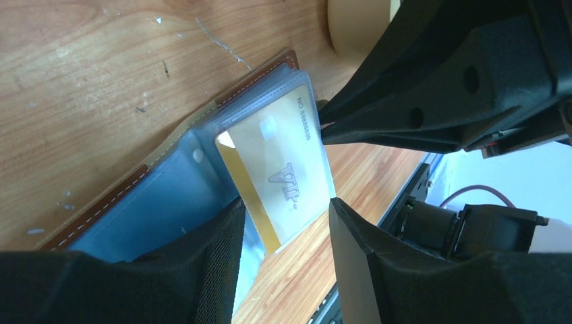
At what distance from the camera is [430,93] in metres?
0.101

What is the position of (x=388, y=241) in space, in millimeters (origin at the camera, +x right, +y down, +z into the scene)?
(30, 23, 89)

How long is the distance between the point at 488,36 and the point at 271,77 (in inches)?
3.77

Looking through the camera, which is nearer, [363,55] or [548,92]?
[548,92]

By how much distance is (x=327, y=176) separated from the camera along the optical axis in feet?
0.583

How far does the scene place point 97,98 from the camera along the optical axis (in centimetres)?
9.7

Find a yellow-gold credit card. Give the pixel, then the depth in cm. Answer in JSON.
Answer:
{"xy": [280, 172], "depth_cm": 15.2}

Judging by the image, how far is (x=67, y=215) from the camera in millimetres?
98

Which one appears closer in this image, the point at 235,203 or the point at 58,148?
the point at 58,148

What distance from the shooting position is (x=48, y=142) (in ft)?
0.294

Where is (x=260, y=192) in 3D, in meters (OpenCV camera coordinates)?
(-0.015, 0.014, 0.148)

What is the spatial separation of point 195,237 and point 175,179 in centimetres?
3.9

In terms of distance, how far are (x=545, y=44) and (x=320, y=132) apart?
10.8 centimetres

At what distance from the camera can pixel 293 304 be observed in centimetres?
23.4

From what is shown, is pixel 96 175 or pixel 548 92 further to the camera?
pixel 96 175

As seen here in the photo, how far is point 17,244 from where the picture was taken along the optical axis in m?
0.090

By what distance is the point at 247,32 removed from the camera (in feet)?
0.449

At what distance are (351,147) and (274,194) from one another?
11.5 cm
